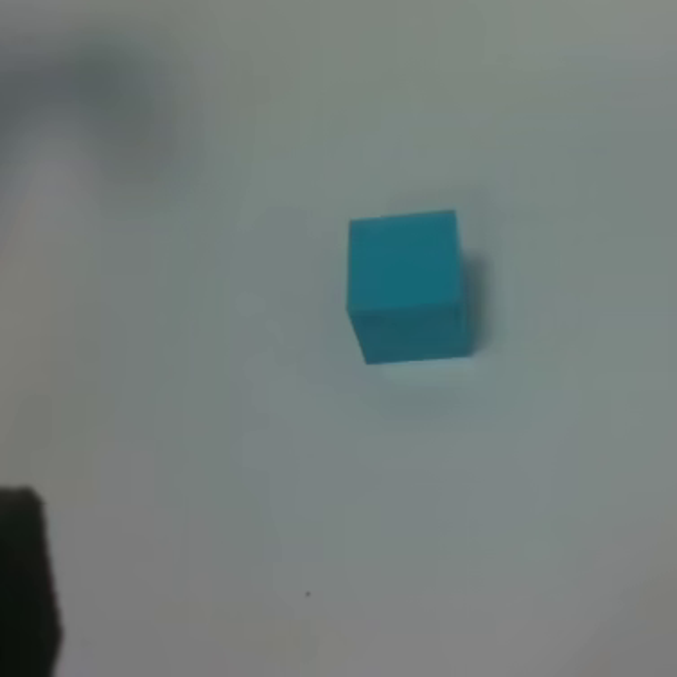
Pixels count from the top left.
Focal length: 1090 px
What distance separates the cyan block seen at 408,284 from the camera? Roughly is fine. Reply in plain English. Maybe 39 cm.
I'd like to know the width of the cyan block seen at 408,284. Roughly is fine. Reply in plain English. 4 cm, roughly.
